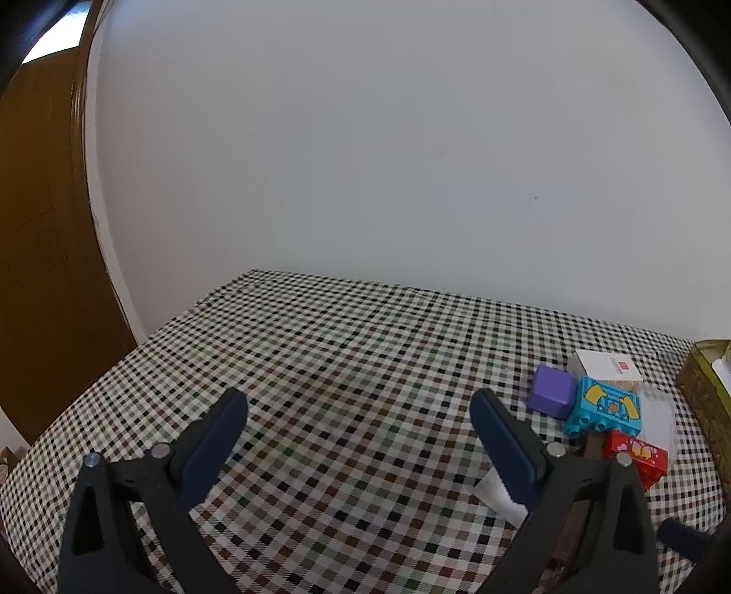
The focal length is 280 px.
Operator: Depth reading at pixel (301, 327)? Roughly is fine. Answer in a sentence.
Robot: From where the picture was taken, pixel (301, 327) is about 294 mm away.
Operator: Looking at this photo, what's the depth of pixel (315, 328)? Roughly is fine. Answer in a sentence.
Robot: Pixel (315, 328) lies at roughly 291 mm from the camera.
Operator: Does pixel (150, 409) lie farther from the camera than pixel (363, 130)? Reply YES or NO.
Robot: NO.
Operator: Now find how far pixel (435, 438) is from pixel (301, 327). Roughly is fine. Answer in a sentence.
Robot: The straight-line distance between pixel (301, 327) and pixel (435, 438) is 181 mm.
Operator: Is the camera more than 400 mm away from pixel (435, 438)? Reply YES or NO.
Robot: NO.
